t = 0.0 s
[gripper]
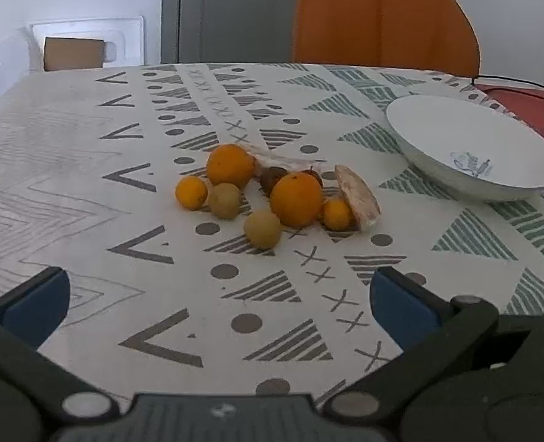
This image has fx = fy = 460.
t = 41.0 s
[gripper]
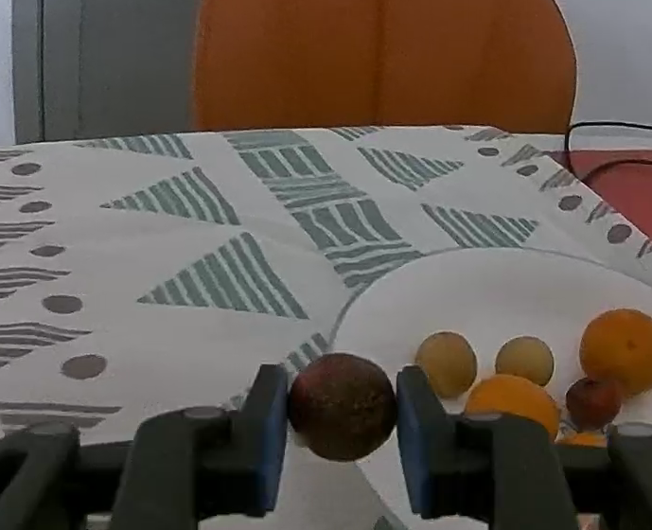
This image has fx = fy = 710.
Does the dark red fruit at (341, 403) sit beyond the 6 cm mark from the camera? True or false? True.
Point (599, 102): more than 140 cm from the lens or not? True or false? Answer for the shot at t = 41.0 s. False.
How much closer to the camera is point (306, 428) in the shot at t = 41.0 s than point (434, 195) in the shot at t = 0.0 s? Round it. 27 cm.
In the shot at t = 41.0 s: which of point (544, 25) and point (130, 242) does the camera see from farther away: Point (544, 25).
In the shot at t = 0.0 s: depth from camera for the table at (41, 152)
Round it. 39 cm.
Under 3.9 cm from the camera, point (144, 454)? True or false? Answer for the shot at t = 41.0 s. False.
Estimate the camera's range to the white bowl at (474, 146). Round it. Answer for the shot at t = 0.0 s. 49 cm.
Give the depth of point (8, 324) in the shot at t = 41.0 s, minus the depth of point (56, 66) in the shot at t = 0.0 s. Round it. -127 cm.
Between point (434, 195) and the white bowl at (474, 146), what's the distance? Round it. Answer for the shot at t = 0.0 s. 13 cm.
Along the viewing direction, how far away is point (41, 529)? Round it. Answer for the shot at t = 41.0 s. 7 cm.
